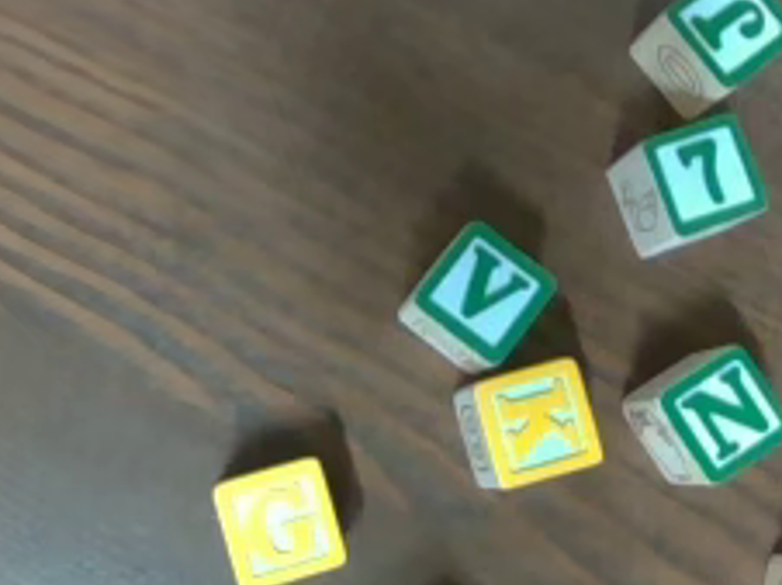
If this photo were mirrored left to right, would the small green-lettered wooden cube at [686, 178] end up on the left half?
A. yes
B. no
A
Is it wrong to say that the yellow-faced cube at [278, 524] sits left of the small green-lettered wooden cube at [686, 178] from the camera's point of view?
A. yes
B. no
B
